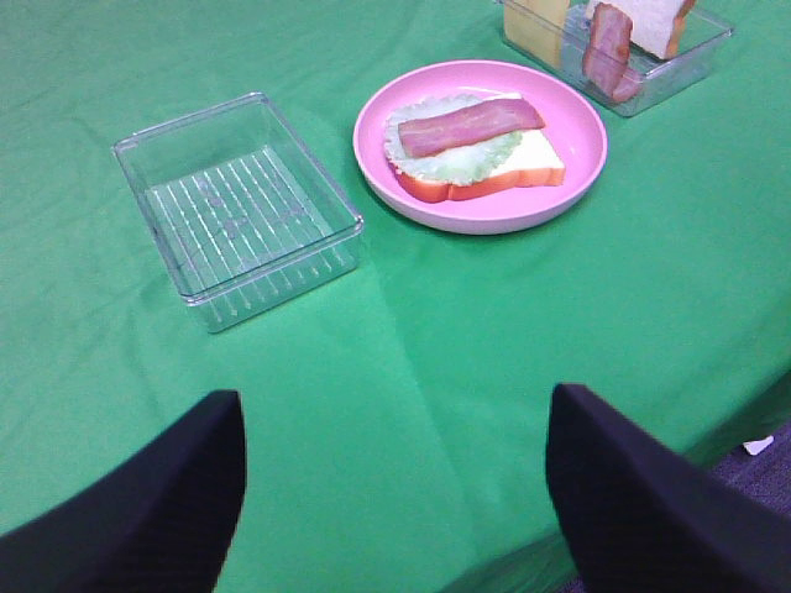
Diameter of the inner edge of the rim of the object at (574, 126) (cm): 19.3
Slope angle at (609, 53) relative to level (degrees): 85
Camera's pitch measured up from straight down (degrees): 37
